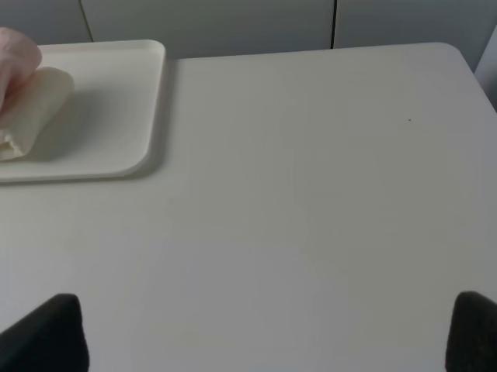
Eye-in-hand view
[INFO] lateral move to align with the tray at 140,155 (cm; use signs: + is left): 12.2
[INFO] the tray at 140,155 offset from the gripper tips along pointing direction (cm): 39.8
